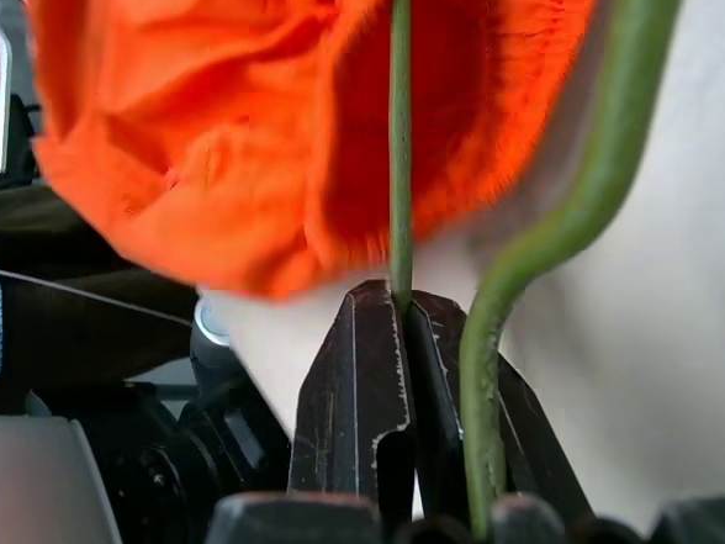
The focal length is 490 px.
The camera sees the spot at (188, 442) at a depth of 0.327 m.
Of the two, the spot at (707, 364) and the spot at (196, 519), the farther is the spot at (196, 519).
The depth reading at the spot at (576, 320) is 0.108 m.
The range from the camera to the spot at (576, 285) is 0.107 m.
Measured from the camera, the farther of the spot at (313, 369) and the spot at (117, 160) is the spot at (117, 160).
